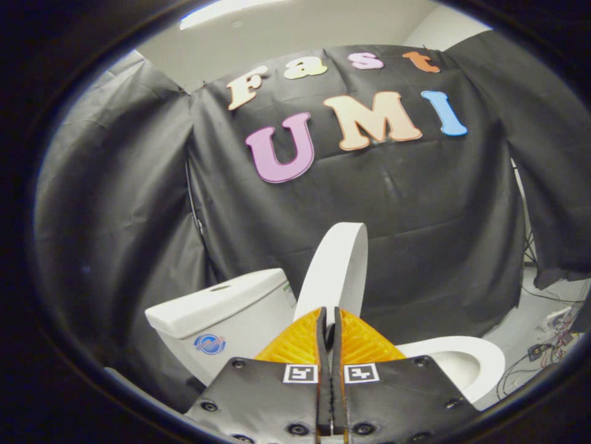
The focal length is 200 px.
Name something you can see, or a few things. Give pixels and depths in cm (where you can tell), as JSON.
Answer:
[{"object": "white oval seat", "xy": [470, 361]}, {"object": "white ceramic cistern", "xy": [225, 314], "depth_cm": 25.0}, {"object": "white plastic toilet lid", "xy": [335, 269]}]

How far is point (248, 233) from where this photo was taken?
80.0 centimetres

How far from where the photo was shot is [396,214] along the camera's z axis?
62.9 centimetres

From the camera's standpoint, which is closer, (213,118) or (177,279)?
(177,279)

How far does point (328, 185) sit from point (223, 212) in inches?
17.63

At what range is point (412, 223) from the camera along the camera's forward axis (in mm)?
613

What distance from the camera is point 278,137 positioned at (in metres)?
0.758

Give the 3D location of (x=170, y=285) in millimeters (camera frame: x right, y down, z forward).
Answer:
(-422, 222, 538)

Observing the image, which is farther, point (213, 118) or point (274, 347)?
point (213, 118)

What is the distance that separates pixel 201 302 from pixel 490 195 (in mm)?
973

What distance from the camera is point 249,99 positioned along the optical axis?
794mm

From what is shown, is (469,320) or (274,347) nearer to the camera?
(274,347)

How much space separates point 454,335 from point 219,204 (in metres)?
1.240

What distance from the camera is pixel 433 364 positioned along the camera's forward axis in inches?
1.90

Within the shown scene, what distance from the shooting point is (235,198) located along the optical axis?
32.08 inches

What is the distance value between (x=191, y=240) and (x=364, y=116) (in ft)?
2.730

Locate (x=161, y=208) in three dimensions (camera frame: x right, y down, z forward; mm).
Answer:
(-502, -63, 627)

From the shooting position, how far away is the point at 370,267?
661 millimetres
